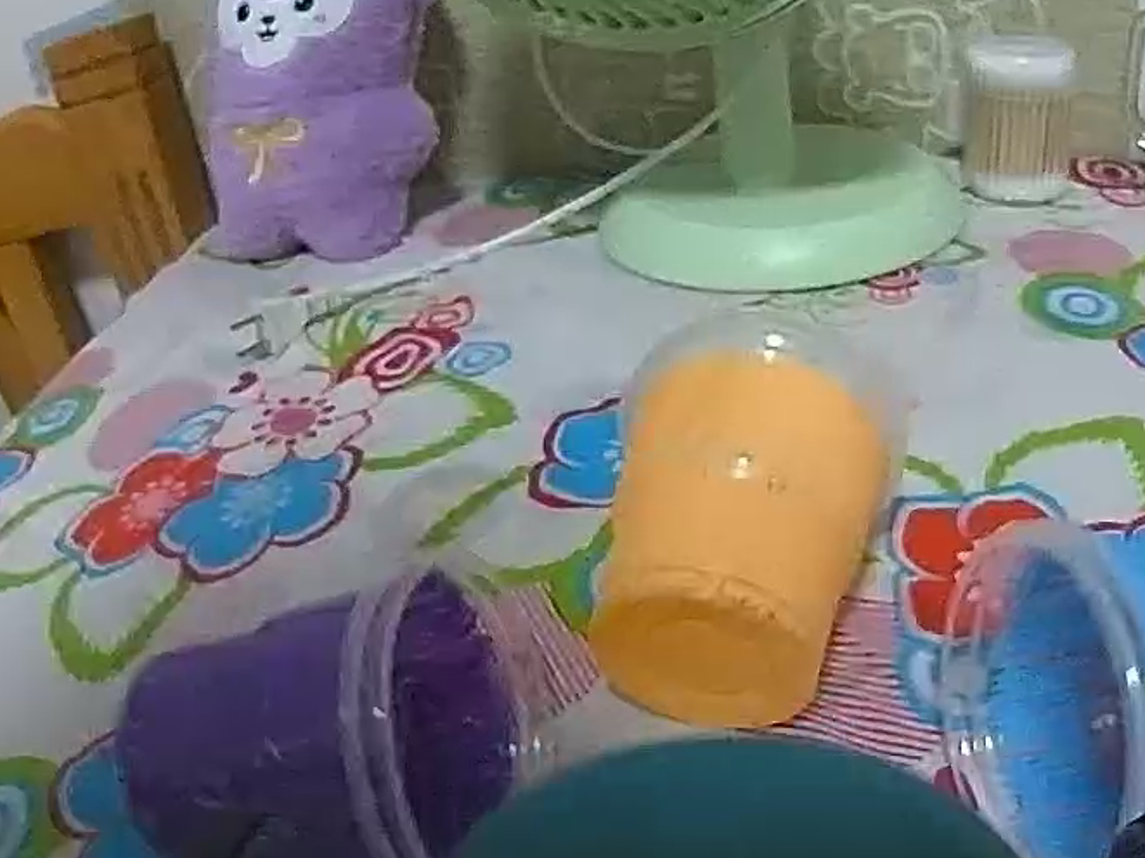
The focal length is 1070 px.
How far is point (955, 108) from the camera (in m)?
0.553
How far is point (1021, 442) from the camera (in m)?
0.339
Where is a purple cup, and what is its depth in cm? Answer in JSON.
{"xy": [387, 715], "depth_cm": 18.0}
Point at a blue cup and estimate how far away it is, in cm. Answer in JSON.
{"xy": [1119, 659], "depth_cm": 16.8}
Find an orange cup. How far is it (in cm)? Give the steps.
Location: (763, 441)
Endpoints: (616, 501), (866, 542)
Span in pixels = sqrt((866 - 616)**2 + (542 - 501)**2) = 253 px
Actual span ~ 6.0 cm
Depth = focal length * actual span / span in pixels = 1070 * 6.0 / 253 = 25.4 cm
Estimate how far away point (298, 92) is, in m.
0.477
